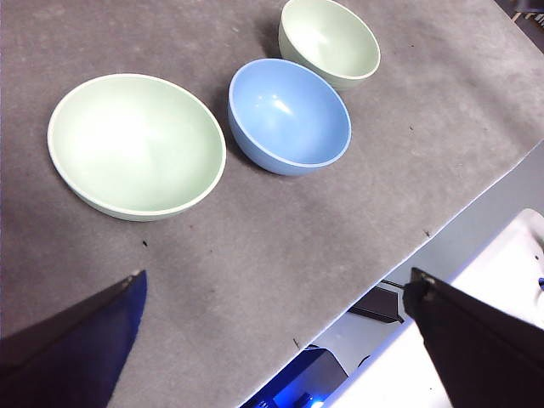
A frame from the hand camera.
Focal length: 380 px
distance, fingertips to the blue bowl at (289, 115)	349 millimetres.
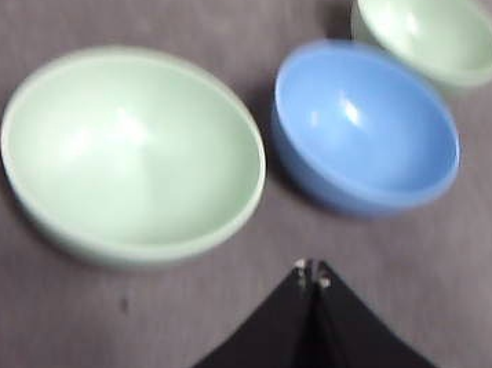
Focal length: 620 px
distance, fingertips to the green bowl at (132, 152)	277 millimetres.
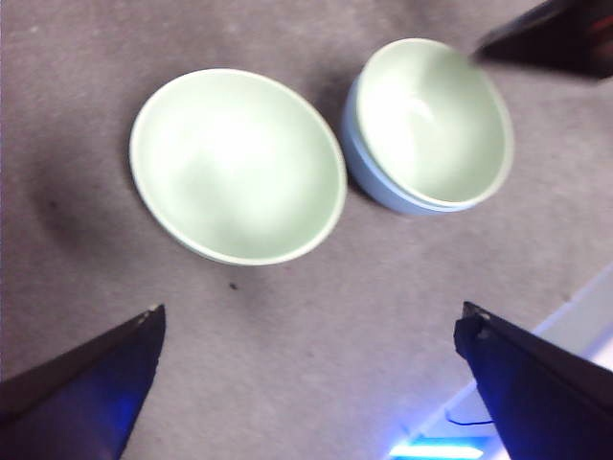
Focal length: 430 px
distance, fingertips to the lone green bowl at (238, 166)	217 millimetres.
